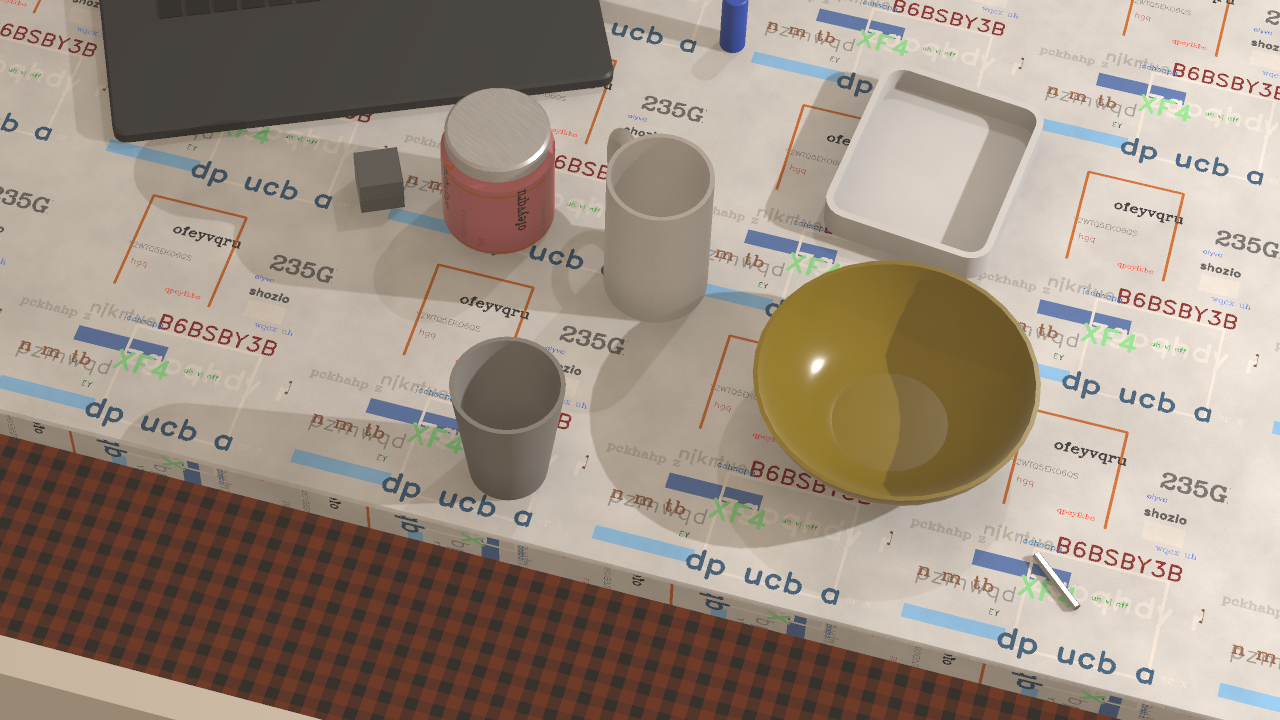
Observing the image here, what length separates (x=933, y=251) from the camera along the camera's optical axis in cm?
222.6

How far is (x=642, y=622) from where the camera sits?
9.370 ft

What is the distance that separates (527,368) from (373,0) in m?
0.368

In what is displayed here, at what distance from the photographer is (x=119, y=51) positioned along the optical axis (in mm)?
2311

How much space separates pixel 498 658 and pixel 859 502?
0.758 m

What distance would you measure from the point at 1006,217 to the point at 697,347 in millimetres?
229

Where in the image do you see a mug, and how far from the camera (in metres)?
(646, 245), 2.141 metres

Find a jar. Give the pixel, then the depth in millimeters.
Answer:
(498, 171), 2161 millimeters

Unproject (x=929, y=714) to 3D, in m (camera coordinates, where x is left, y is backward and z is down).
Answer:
(-0.241, -2.814, 0.296)

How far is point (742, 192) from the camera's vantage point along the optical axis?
2.272 m

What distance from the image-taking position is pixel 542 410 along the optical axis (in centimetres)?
212.1

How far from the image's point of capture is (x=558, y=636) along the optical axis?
2846 mm

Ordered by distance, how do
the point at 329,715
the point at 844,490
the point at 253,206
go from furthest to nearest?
the point at 329,715 > the point at 253,206 > the point at 844,490

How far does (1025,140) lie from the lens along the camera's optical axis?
229.9 centimetres

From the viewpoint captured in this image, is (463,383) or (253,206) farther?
(253,206)

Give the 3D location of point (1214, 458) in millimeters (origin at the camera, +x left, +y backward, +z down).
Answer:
(-368, -2163, 63)

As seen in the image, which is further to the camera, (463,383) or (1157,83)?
(1157,83)

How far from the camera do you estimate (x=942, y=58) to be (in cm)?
234.1

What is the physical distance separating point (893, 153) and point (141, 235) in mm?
509
